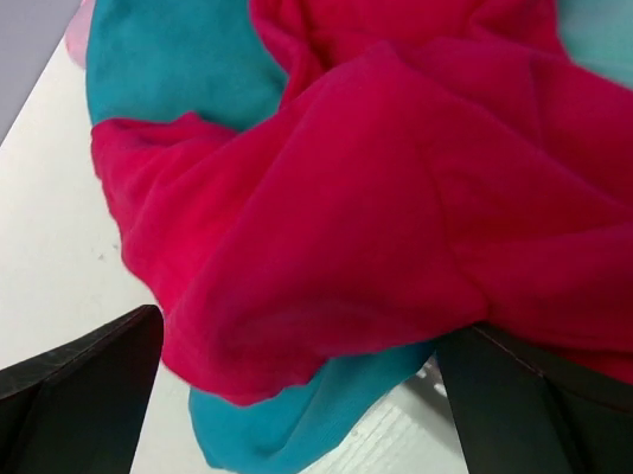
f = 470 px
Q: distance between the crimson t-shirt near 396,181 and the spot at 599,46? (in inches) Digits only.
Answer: 4.2
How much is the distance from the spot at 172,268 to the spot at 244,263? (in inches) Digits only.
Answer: 2.6
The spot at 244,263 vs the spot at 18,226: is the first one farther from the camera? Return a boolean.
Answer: False
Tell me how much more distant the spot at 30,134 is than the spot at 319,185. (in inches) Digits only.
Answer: 10.2
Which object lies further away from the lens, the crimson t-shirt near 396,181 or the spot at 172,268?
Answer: spot at 172,268
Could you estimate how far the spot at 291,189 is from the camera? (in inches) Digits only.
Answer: 5.5
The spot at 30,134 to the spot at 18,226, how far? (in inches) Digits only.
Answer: 3.2
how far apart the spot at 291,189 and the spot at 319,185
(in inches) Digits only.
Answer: 0.4
